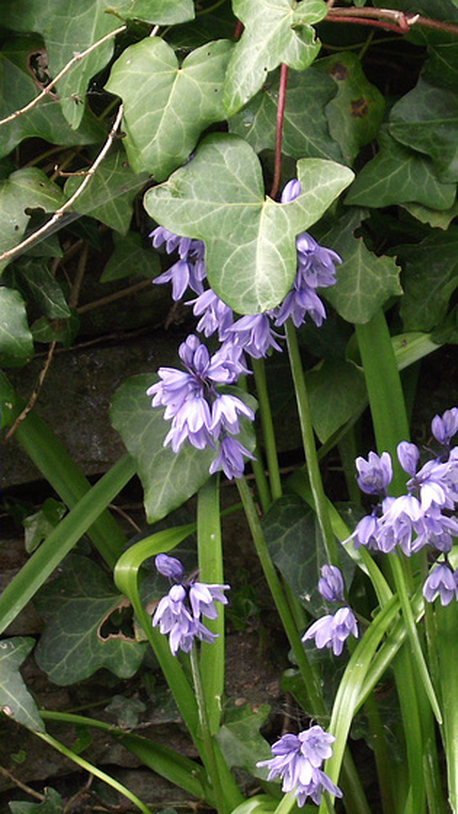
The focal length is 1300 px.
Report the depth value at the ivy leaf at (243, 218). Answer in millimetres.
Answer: About 578 millimetres.
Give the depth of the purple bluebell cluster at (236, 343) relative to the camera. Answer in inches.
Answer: I'd estimate 23 inches.
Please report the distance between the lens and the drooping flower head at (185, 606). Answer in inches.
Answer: Maybe 23 inches.
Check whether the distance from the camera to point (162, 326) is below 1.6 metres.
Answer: Yes.
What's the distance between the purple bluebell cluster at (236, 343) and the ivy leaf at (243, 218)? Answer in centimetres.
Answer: About 6 centimetres.
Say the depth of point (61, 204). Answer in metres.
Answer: About 0.67 metres from the camera.
